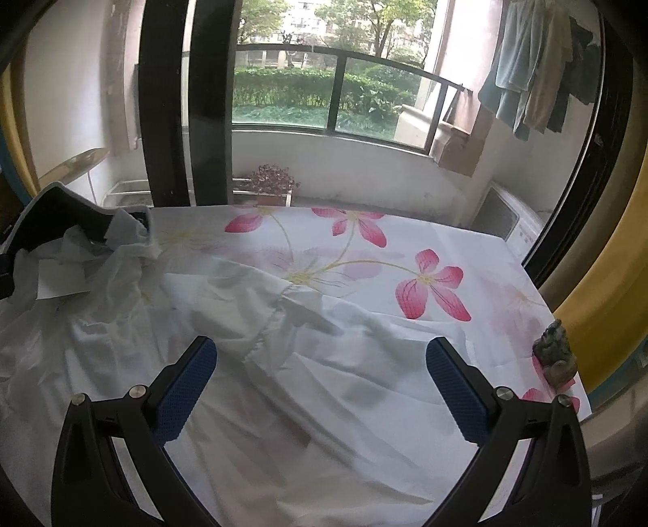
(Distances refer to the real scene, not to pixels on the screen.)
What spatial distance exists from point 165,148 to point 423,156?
1654 millimetres

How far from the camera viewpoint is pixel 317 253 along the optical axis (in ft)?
0.832

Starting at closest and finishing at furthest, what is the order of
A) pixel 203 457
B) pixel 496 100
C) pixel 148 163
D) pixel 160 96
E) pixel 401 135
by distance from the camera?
pixel 203 457 → pixel 160 96 → pixel 148 163 → pixel 496 100 → pixel 401 135

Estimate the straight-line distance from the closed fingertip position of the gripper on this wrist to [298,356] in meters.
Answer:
0.051

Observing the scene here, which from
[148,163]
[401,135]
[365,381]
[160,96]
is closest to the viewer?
[365,381]

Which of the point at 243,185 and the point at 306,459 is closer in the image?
the point at 306,459

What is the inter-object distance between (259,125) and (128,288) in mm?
1646

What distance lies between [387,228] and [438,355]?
22.2 cm

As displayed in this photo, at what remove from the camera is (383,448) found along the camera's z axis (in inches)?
4.85

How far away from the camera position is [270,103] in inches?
54.34

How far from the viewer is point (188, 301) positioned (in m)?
0.191

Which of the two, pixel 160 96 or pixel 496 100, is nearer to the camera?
pixel 160 96

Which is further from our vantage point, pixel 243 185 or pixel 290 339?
pixel 243 185

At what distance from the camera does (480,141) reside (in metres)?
1.322

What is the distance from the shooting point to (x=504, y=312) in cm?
21.3

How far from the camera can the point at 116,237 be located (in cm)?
17.5

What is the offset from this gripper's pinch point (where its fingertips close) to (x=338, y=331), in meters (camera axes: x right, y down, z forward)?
(0.011, 0.011, 0.059)

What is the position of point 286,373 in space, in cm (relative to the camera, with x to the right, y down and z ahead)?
(-2.5, 7.1, 15.8)

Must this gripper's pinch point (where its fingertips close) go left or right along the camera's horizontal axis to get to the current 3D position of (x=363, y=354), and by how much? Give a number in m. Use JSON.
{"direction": "right", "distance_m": 0.028}

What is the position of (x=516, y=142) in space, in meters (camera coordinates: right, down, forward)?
(1.433, -0.940, 1.240)

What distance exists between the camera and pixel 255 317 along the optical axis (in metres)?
0.189

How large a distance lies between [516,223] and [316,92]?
1.557 meters

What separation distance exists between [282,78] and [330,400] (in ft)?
5.748

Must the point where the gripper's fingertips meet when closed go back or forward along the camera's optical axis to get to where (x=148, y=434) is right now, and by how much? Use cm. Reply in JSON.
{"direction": "back", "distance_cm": 8.5}

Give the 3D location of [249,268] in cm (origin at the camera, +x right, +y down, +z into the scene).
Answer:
(-6.9, -0.1, 22.9)

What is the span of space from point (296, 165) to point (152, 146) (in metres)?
1.392

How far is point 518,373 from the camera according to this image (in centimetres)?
16.0
